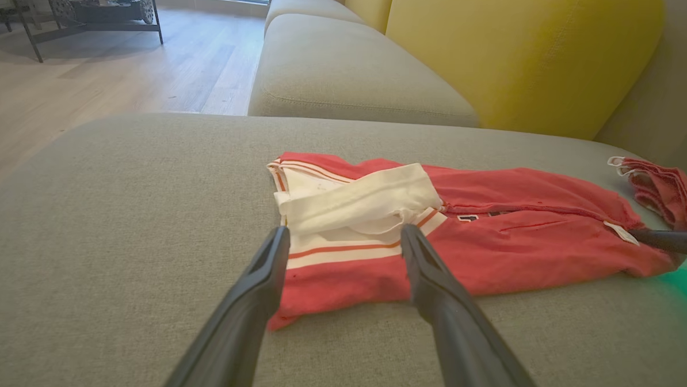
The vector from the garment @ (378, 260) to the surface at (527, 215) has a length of 17.5 cm.
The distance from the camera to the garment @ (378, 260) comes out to 20.0 cm.
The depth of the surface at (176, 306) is 18.0 cm.
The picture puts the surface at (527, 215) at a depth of 27.4 cm.
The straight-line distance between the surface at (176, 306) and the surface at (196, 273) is 2.6 cm.
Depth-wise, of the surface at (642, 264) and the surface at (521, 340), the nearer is the surface at (521, 340).
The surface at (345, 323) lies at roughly 18.9 cm from the camera.
